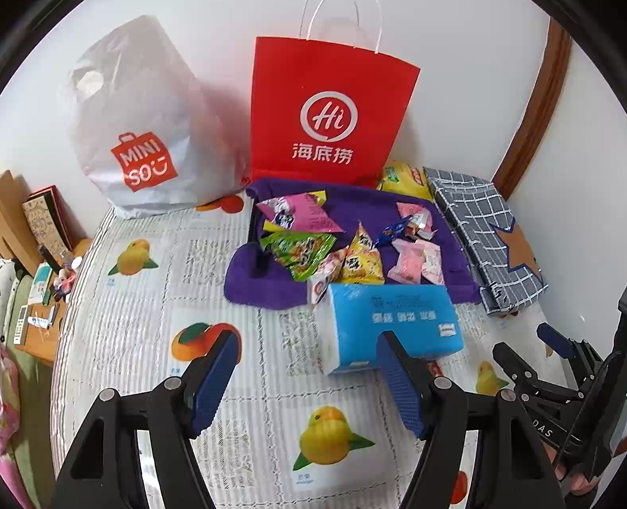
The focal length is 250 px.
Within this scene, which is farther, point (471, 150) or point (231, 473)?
point (471, 150)

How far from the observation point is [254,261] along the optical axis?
282mm

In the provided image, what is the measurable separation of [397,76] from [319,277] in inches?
11.80

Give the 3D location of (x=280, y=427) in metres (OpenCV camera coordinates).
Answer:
(-0.031, 0.169, 0.195)

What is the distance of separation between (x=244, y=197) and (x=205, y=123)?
0.153 meters

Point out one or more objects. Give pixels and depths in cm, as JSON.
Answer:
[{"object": "yellow bag", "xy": [403, 178], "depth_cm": 45.5}, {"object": "fruit-print table cover", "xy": [152, 313], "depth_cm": 24.5}, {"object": "folded grey checked cloth", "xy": [487, 237], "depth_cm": 42.5}, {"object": "purple cloth", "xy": [391, 205], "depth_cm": 43.2}, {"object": "red paper bag", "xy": [332, 113], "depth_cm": 31.6}, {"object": "white Miniso plastic bag", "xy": [144, 126], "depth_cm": 22.1}]

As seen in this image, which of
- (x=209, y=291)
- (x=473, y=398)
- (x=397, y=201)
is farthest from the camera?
(x=397, y=201)

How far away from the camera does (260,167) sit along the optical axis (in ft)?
1.236

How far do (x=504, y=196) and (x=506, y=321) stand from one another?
45.7cm

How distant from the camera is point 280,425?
19.6 cm

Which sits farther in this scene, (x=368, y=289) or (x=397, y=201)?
(x=397, y=201)

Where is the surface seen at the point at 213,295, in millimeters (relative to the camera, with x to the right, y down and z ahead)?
(-122, 49, 278)

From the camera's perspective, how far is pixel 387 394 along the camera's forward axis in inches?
9.16

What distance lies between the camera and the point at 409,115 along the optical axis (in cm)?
43.7

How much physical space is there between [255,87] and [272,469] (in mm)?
444

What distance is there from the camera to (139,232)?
0.318 metres

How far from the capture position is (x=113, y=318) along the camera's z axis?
0.741 feet

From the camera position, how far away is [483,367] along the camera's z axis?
0.264 metres
